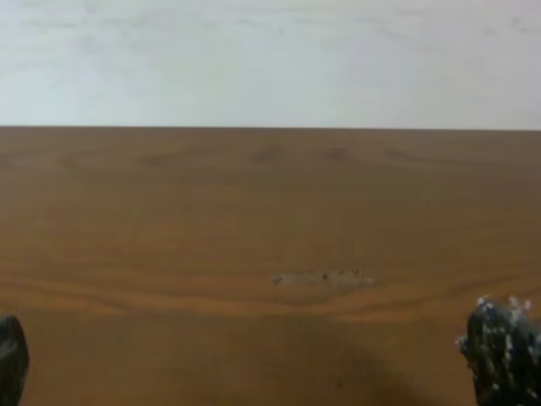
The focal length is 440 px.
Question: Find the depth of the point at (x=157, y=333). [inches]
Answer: 12.0 inches

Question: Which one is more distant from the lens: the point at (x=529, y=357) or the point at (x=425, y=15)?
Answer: The point at (x=425, y=15)

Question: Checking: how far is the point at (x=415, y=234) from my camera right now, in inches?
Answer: 16.2 inches

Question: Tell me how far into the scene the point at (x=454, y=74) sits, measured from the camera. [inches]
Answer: 21.9 inches

